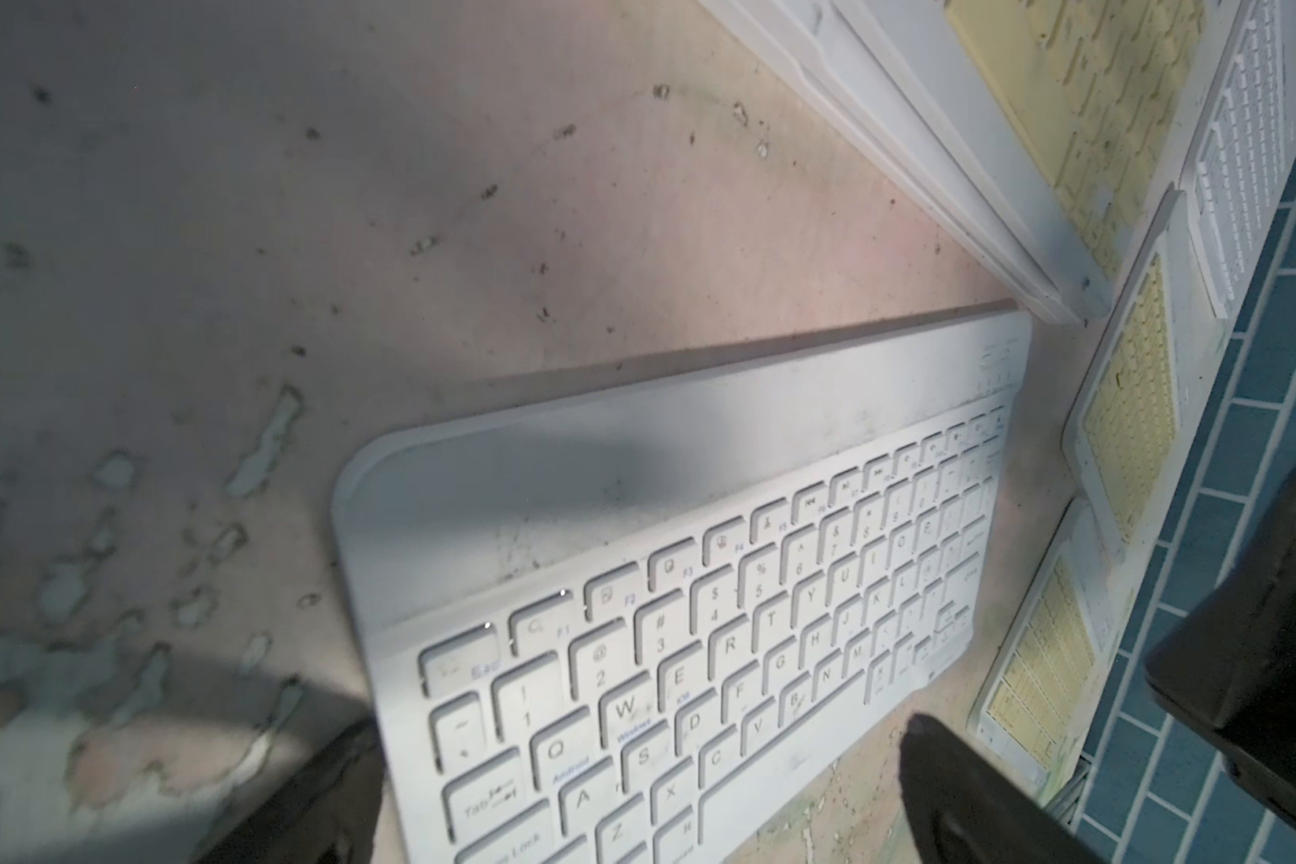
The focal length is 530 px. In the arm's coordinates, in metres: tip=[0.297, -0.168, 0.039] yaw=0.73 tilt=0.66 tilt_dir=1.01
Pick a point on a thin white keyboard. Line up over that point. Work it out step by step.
Thin white keyboard: pixel (613, 704)
Going straight down, the gripper lands at: (580, 651)
Gap right in the picture ~ 0.009 m
Gap up in the picture ~ -0.017 m
Picture right, in the arm's axes = (cos(yaw), sin(yaw)) = (cos(0.73), sin(0.73)) = (0.745, 0.667)
Picture up, in the arm's axes = (-sin(yaw), cos(yaw)) = (-0.667, 0.745)
Move = gap right * picture right + gap up * picture up = 0.009 * (0.745, 0.667) + (-0.017) * (-0.667, 0.745) = (0.018, -0.007) m
New position = tip + move = (0.297, -0.168) + (0.018, -0.007) = (0.315, -0.175) m
Length of the move = sqrt(0.018**2 + (-0.007)**2) = 0.019 m
Lined up before moving (within 0.02 m)? 0.019 < 0.02, so yes
